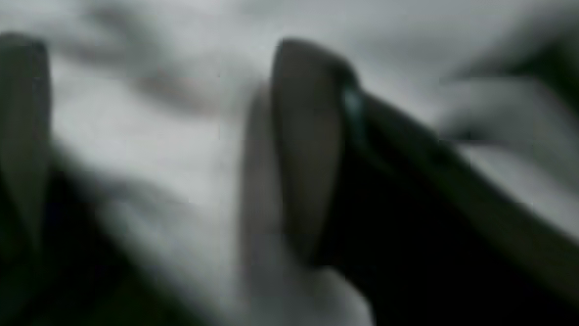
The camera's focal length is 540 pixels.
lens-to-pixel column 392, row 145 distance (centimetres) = 8
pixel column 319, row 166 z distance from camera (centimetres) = 9
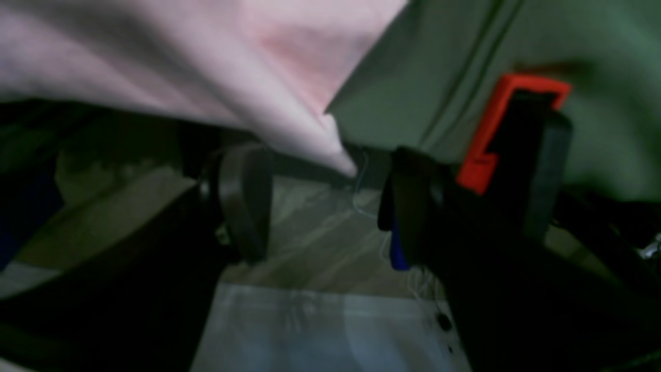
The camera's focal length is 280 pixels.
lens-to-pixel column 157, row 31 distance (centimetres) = 9
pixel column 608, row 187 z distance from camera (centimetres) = 15
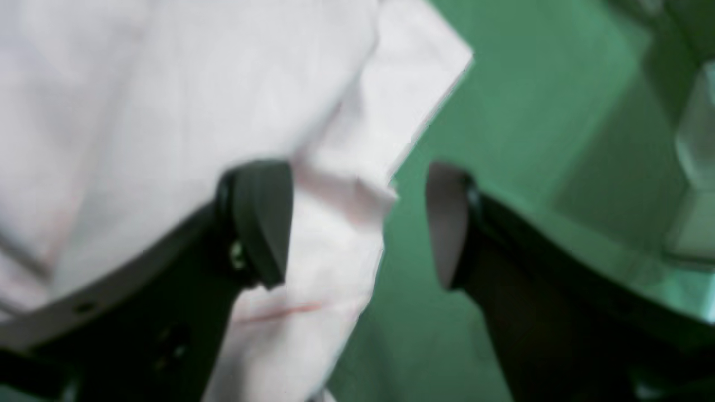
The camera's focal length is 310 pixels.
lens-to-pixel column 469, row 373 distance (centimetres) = 26
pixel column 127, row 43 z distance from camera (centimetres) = 17
